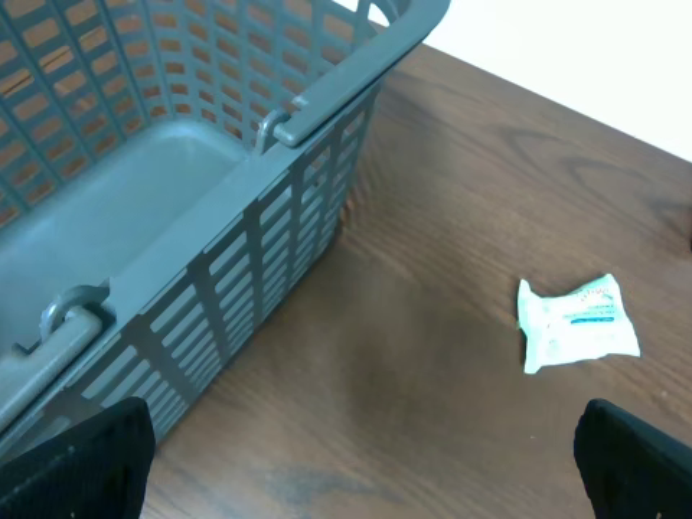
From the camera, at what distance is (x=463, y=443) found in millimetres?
399

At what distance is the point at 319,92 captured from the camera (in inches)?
7.70

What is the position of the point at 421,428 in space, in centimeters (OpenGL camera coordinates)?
(6.6, -14.7, -40.2)

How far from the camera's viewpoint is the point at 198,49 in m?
0.435

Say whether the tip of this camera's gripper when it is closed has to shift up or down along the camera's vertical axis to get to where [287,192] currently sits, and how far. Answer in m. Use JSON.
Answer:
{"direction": "up", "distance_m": 0.069}

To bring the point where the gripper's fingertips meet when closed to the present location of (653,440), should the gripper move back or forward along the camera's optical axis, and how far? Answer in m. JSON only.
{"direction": "back", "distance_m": 0.023}

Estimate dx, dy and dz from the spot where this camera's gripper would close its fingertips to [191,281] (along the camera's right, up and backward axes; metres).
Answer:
(-0.071, 0.024, -0.114)

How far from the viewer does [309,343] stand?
1.413 feet

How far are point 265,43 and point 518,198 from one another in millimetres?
319

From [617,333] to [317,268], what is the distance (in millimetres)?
294

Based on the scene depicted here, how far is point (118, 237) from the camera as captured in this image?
1.457ft

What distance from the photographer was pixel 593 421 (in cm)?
8.8

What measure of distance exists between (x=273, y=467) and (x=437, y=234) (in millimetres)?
278

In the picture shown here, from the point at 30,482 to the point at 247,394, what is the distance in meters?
0.354

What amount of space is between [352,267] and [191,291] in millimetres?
266

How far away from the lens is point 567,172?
560 mm

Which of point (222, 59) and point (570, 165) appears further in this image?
point (570, 165)

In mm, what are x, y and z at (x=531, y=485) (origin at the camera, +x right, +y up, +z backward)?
(156, -190, -387)

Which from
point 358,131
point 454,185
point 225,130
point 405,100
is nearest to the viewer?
point 358,131

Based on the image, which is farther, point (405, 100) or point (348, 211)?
point (405, 100)

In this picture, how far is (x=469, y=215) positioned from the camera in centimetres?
51.6

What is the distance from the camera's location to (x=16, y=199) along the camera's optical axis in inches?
16.34

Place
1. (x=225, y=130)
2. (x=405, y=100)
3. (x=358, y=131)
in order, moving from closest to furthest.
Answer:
(x=358, y=131)
(x=225, y=130)
(x=405, y=100)

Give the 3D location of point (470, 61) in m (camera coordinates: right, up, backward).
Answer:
(0.173, 0.275, -0.643)

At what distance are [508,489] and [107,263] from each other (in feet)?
1.319

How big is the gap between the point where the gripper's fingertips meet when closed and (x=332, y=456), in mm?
319

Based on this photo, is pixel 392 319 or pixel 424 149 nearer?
pixel 392 319
